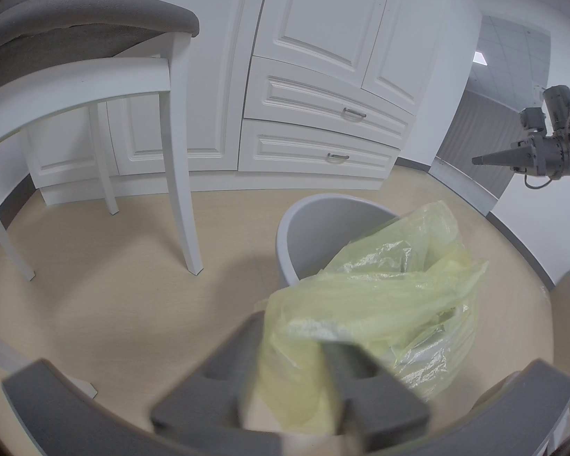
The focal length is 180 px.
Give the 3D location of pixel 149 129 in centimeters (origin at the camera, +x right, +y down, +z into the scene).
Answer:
(-38.9, -27.7, 40.1)

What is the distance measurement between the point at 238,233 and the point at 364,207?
13.67 inches

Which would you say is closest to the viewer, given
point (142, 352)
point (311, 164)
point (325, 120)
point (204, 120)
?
point (142, 352)

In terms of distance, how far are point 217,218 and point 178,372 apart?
1.329 ft

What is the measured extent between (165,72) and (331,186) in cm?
76.1

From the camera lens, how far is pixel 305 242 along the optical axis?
26.1 cm

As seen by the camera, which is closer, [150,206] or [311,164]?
[150,206]

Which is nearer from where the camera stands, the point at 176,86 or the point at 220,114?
the point at 176,86

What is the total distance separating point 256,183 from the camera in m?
0.670

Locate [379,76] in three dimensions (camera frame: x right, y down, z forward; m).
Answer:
(0.351, -0.563, 0.494)

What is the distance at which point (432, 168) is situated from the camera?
6.581 ft

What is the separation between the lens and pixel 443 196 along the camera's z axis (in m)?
1.293

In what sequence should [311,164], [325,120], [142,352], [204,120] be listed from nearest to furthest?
[142,352]
[204,120]
[325,120]
[311,164]

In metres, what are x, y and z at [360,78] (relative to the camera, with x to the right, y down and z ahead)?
(0.263, -0.525, 0.486)

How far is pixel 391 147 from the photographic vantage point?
0.750 metres

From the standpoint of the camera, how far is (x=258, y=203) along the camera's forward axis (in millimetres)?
623

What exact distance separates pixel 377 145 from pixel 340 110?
28.2cm

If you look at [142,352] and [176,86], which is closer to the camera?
[176,86]

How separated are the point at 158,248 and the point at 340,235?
42.2 cm

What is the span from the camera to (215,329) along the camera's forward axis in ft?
0.974

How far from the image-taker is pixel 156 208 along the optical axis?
0.498m

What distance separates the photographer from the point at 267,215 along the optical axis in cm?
58.5
